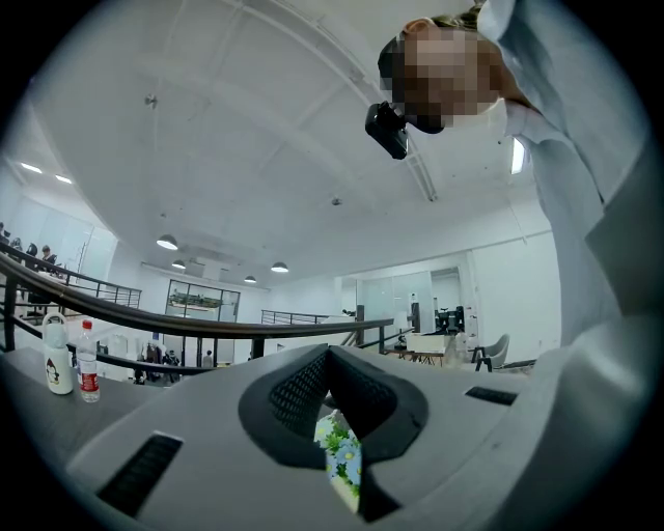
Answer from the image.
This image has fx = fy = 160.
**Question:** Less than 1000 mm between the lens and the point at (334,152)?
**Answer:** no

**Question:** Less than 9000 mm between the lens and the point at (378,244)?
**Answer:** yes

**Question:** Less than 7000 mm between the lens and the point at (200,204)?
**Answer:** yes

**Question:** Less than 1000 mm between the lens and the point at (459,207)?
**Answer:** no

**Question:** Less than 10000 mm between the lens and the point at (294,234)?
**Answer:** yes

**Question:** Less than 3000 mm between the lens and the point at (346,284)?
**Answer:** no

